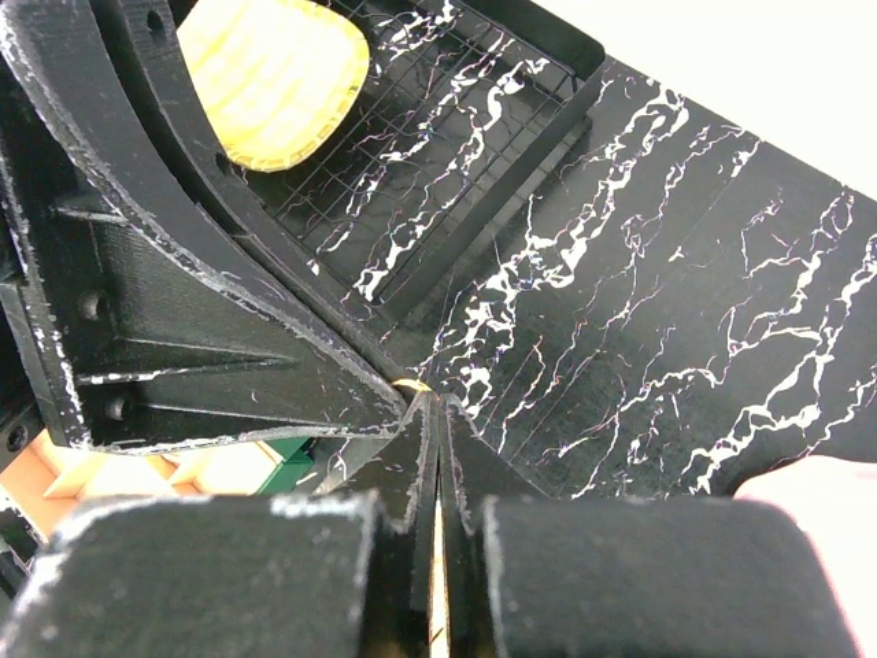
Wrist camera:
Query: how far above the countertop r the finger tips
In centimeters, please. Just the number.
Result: 30.2
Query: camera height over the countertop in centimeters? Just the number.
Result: 45.0
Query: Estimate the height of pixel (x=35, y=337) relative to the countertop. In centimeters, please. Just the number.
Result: 35.7
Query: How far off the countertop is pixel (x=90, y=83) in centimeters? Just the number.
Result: 37.6
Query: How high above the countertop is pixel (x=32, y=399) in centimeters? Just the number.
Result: 34.6
